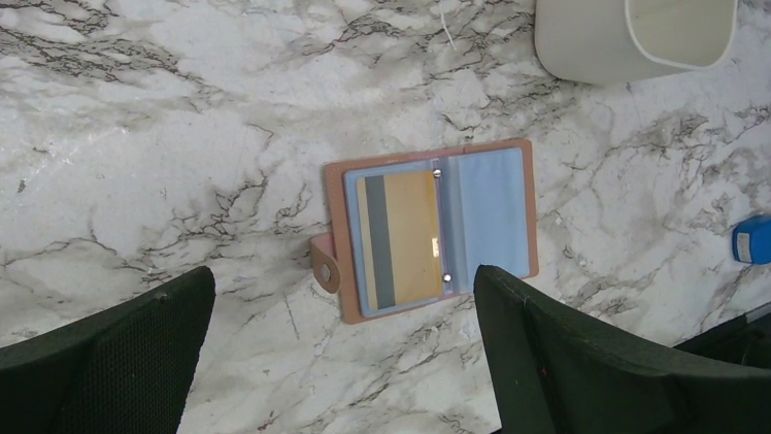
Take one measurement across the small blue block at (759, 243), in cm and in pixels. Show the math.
Physical size ~ 4.9 cm
Opposite edges: (759, 214), (759, 264)
Size in the image = 264 - 214 = 50 px
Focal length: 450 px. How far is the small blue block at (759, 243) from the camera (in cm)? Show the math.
Depth = focal length * physical size / size in the image = 450 * 4.9 / 50 = 44.1 cm
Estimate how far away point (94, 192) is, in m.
0.23
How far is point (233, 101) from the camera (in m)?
0.25
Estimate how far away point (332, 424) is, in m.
0.29
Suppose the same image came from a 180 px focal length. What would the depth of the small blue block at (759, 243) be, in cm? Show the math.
Depth = focal length * physical size / size in the image = 180 * 4.9 / 50 = 17.6 cm
